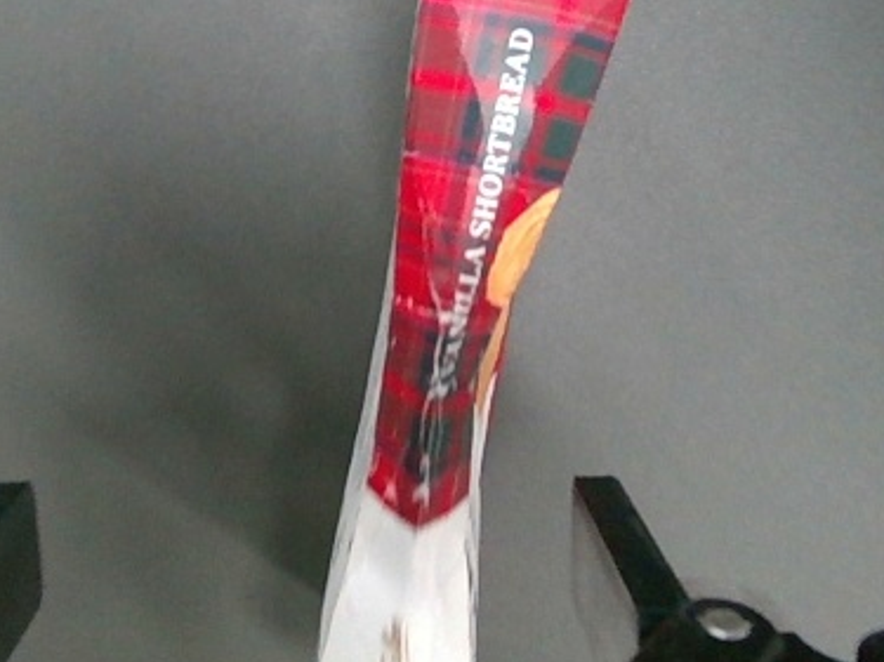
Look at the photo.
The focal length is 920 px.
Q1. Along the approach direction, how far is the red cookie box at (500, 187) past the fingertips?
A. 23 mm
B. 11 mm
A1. A. 23 mm

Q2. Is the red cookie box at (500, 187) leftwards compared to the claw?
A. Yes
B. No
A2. B. No

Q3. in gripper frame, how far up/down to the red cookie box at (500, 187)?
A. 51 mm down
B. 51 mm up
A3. B. 51 mm up

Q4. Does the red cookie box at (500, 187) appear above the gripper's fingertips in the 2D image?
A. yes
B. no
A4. A. yes

